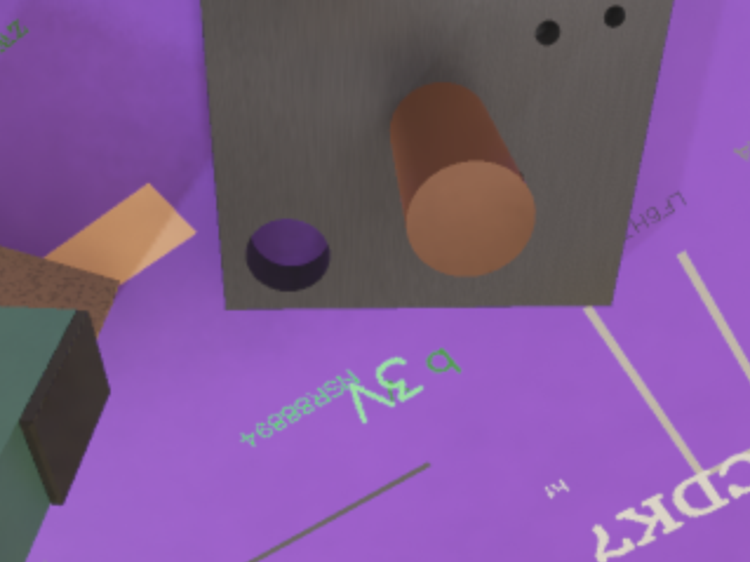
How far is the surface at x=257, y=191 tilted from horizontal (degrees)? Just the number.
0
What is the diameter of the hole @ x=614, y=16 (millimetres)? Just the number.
7
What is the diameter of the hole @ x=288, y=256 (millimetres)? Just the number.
30
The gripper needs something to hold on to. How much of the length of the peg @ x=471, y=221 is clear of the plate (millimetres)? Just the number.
64
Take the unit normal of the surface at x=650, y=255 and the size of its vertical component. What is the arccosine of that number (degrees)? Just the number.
0
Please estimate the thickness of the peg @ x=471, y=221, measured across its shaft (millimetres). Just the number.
33
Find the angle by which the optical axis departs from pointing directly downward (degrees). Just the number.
32
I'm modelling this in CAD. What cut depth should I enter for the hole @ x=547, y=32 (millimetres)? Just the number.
14
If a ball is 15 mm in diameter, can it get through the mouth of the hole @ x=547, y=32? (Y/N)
N
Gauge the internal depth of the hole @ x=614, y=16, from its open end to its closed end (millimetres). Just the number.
12
